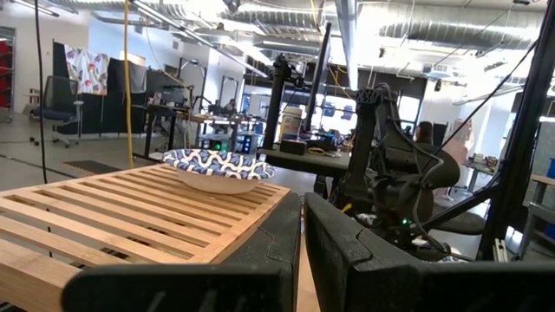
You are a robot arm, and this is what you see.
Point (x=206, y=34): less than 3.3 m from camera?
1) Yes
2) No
2
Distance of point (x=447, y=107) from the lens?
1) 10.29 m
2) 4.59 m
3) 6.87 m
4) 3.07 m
2
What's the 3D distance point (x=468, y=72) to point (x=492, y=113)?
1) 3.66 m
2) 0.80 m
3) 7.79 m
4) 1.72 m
2
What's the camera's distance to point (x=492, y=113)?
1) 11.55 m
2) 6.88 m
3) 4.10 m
3
